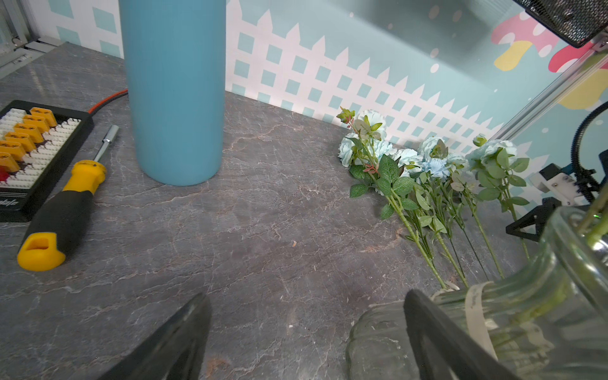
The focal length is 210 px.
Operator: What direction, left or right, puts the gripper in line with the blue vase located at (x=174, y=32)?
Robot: left
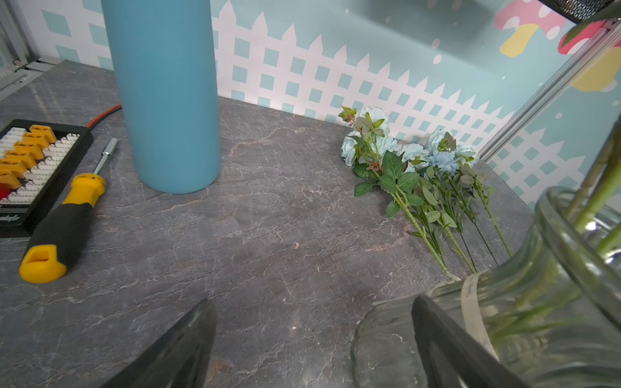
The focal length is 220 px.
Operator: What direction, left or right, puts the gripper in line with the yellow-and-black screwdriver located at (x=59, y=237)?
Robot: left
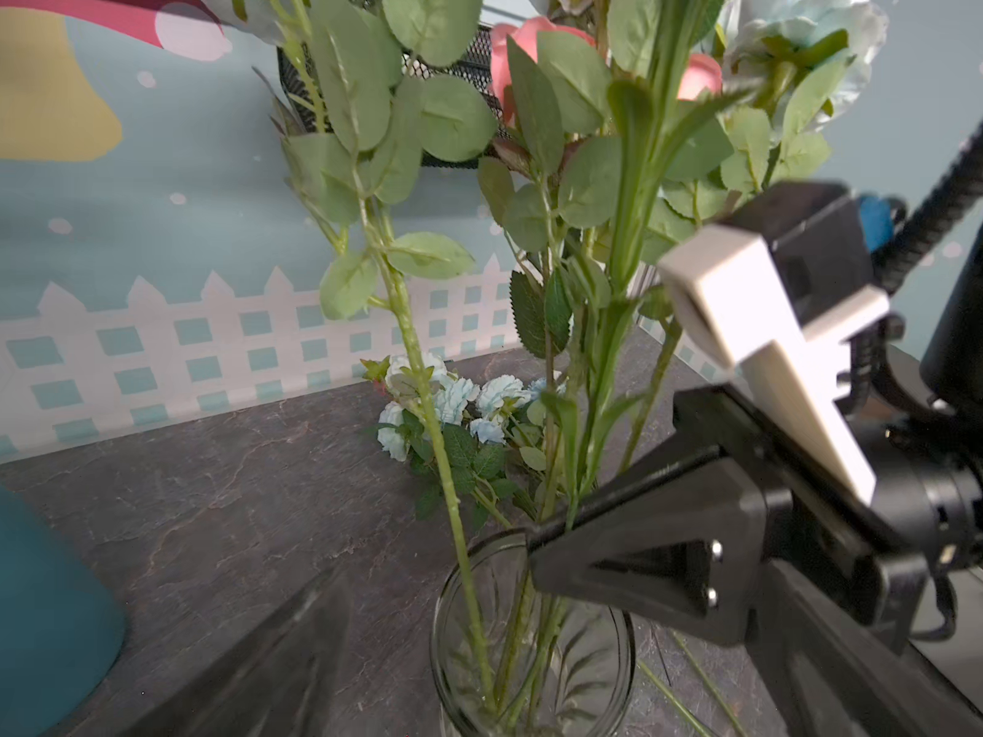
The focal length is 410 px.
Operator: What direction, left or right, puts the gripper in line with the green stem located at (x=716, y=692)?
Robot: right
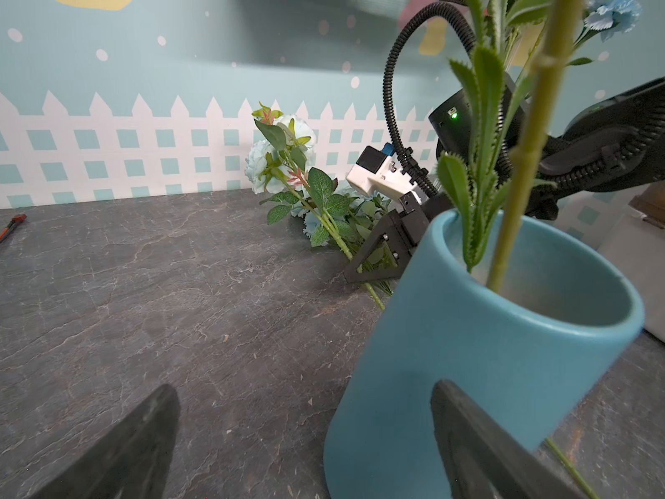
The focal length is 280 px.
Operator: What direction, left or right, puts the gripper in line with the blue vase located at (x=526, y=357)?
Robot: right
